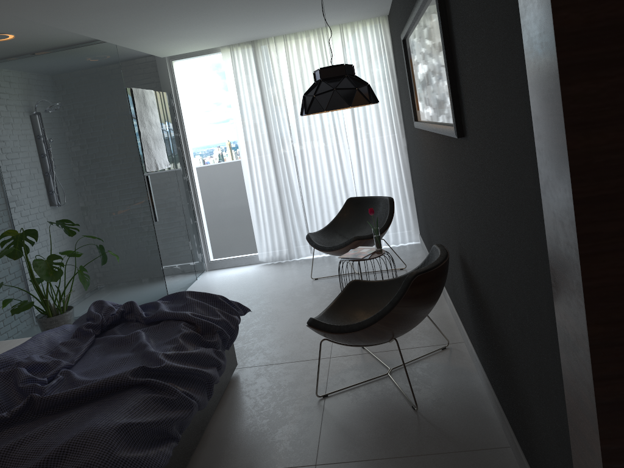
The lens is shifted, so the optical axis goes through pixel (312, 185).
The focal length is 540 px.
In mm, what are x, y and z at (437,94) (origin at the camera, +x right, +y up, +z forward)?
(676, 495, 2905)

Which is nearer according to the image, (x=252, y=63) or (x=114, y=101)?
(x=114, y=101)

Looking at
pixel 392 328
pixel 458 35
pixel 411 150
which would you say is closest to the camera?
pixel 458 35

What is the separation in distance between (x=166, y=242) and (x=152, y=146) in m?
0.96

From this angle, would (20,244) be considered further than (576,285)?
Yes

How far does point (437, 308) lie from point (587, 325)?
3553 millimetres

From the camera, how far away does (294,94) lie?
5.86m

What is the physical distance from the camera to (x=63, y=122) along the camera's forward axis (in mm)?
5023

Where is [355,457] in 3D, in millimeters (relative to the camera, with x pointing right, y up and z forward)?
(196, -1218, 2416)

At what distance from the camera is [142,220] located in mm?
5076

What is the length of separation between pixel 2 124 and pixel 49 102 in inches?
20.5

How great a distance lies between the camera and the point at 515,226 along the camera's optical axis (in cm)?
169

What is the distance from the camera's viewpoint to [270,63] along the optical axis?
5911 millimetres

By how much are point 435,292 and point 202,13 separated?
9.16 ft

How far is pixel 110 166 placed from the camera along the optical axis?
504 cm

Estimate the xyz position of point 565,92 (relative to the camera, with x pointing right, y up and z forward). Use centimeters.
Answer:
(26, 10, 55)

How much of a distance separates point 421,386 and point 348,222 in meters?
2.63

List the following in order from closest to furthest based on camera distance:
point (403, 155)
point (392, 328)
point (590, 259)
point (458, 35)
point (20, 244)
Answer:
1. point (590, 259)
2. point (458, 35)
3. point (392, 328)
4. point (20, 244)
5. point (403, 155)

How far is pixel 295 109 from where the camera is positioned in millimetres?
5868

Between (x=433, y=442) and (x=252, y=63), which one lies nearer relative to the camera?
(x=433, y=442)

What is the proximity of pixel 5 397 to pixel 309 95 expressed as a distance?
8.46 ft

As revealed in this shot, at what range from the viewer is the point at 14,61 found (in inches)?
196

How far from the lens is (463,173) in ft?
8.21
